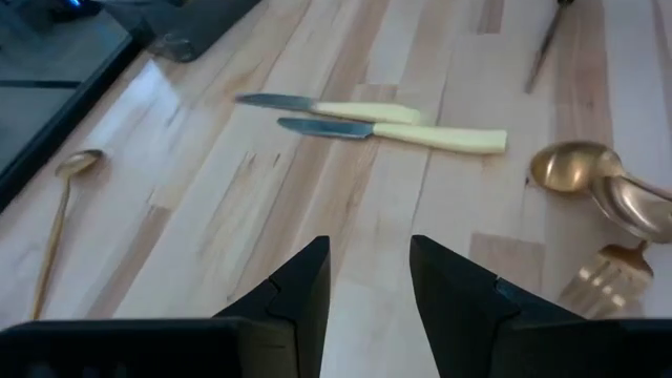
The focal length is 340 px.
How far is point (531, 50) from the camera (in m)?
0.320
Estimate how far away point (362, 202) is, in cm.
27.8
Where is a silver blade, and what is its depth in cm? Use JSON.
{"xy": [358, 130], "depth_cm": 31.6}
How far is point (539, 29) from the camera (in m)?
0.332
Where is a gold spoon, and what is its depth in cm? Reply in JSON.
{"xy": [82, 159], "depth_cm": 38.0}
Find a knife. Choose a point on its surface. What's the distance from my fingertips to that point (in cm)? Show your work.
Where the fingertips would meet: pixel (370, 251), depth ≈ 11.0 cm
Knife: pixel (484, 142), depth ≈ 27.2 cm
Ahead = object depth - fingertip depth = 27.2 - 11.0 = 16.2 cm
Right of the fingertips ≈ 10.6 cm
Down from the fingertips ≈ -5.9 cm
Distance = √(ahead² + right² + down²) = √(16.2² + 10.6² + (-5.9)²) = 20.2 cm
